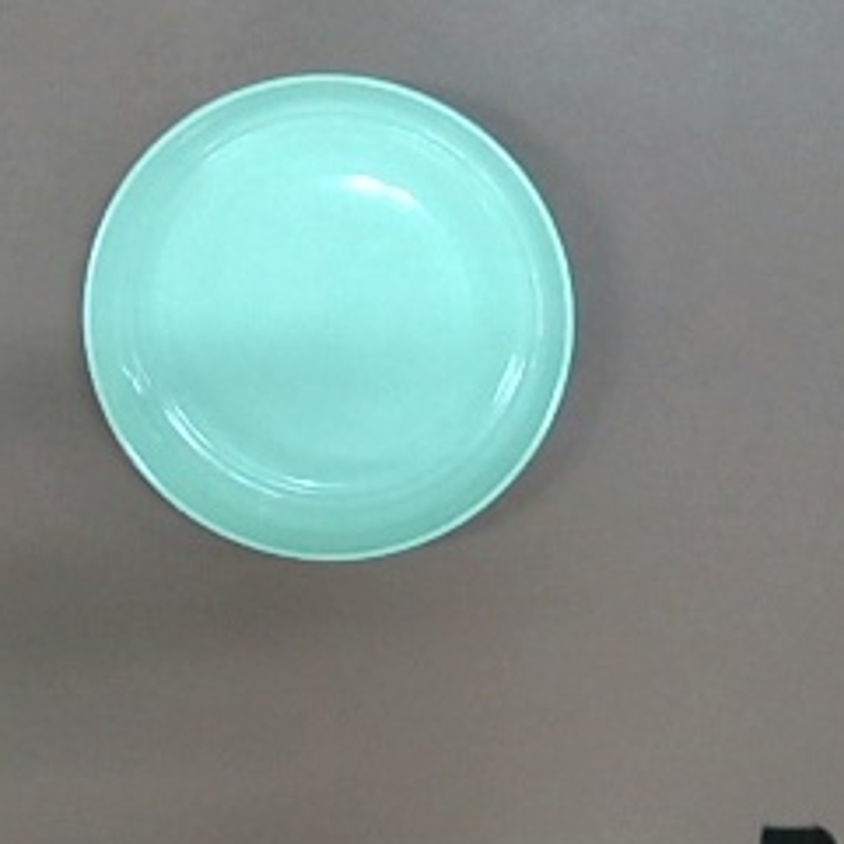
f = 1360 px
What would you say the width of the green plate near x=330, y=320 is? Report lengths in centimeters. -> 20.0
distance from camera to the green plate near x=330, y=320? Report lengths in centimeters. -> 57.2
